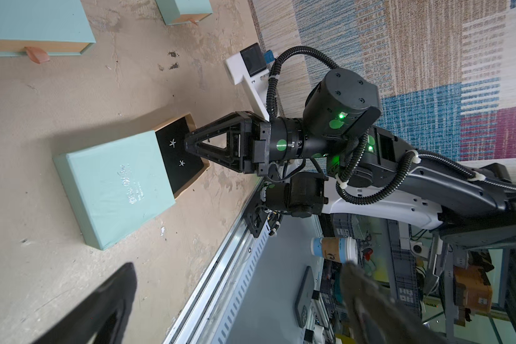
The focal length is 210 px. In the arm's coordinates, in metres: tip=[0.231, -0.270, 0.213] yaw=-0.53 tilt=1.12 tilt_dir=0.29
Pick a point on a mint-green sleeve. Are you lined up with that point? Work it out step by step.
Mint-green sleeve: pixel (119, 183)
Where the gripper would land if lowered vertically: (80, 237)
Error right in the picture ≈ 0.016 m
Error up in the picture ≈ 0.048 m
Picture right, in the arm's axes = (cos(yaw), sin(yaw)) = (cos(-0.53), sin(-0.53)) = (0.863, -0.506)
Picture up, in the arm's axes = (-sin(yaw), cos(yaw)) = (0.506, 0.863)
Move = error right · picture right + error up · picture up = 0.016 · (0.863, -0.506) + 0.048 · (0.506, 0.863) = (0.038, 0.033) m
New position = tip + move = (0.231, -0.270) + (0.038, 0.033) = (0.269, -0.237) m
Length of the move = √(0.038² + 0.033²) = 0.050 m
Lined up (within 0.02 m)? 0.050 ≥ 0.02, so no
